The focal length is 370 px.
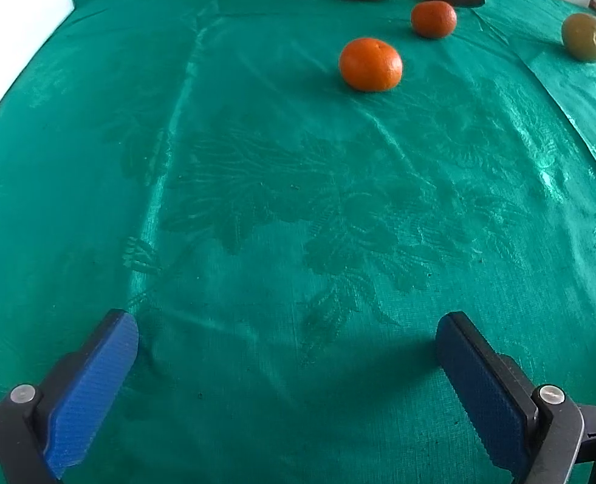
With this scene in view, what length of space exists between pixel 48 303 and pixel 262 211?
0.090 metres

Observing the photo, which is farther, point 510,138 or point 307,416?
point 510,138

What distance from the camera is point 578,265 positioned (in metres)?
0.131

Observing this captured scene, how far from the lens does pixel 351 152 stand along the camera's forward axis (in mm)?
161

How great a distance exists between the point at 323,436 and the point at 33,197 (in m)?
0.158

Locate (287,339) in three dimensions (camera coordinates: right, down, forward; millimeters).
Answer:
(-3, 31, 115)

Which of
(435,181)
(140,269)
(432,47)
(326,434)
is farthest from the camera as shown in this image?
(432,47)

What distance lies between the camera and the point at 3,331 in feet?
0.355

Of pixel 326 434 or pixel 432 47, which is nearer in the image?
pixel 326 434

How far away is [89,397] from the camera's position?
77 millimetres

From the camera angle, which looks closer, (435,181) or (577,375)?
(577,375)

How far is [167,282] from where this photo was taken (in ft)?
0.409

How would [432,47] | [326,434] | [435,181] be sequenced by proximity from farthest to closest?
[432,47], [435,181], [326,434]

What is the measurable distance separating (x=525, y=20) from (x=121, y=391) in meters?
0.435

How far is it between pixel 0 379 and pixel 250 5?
0.294 meters

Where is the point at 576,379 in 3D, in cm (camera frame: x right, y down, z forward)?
(10.2, 5.3, 10.4)

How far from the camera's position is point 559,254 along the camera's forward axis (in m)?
0.133

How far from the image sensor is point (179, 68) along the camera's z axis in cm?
19.9

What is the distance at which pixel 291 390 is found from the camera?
10.7 cm

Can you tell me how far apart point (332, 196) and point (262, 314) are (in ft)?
0.183

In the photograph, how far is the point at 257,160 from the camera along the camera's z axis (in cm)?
15.7

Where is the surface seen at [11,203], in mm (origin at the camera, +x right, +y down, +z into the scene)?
(-137, -16, 142)

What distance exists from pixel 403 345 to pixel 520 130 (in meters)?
0.144
